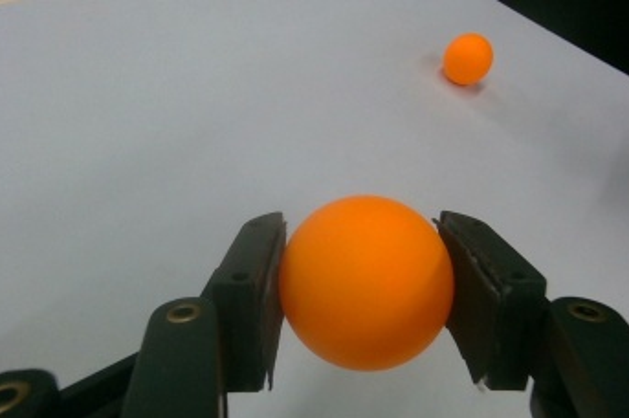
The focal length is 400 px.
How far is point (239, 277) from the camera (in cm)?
7.4
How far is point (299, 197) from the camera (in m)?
0.235
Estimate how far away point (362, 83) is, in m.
0.312
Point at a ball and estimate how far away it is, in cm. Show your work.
Pixel: (466, 57)
Opposite edges: (442, 60), (492, 60)
Size in pixels = 492 − 442 = 50 px
Physical size ≈ 3.9 cm
Depth = focal length × physical size / size in pixels = 400 × 3.9 / 50 = 31.2 cm
